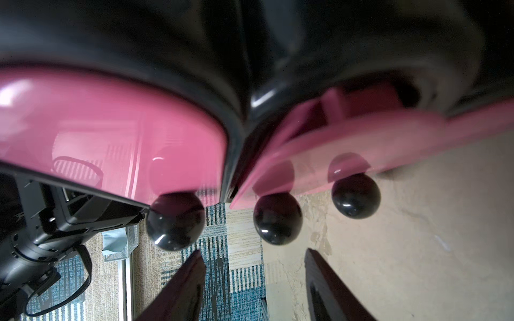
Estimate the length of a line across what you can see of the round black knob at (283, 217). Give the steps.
Physical size ~ 3.3 cm
Edge pixels: (254, 223), (301, 215)
Size in the image = sqrt((301 - 254)**2 + (223 - 215)**2) = 48 px
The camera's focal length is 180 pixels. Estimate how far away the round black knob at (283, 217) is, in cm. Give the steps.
Depth = focal length * physical size / size in the image = 180 * 3.3 / 48 = 12.4 cm
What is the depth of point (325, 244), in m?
0.228
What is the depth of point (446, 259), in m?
0.108
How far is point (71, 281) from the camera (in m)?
0.499
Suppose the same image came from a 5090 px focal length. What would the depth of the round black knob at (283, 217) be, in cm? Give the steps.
Depth = focal length * physical size / size in the image = 5090 * 3.3 / 48 = 349.9 cm
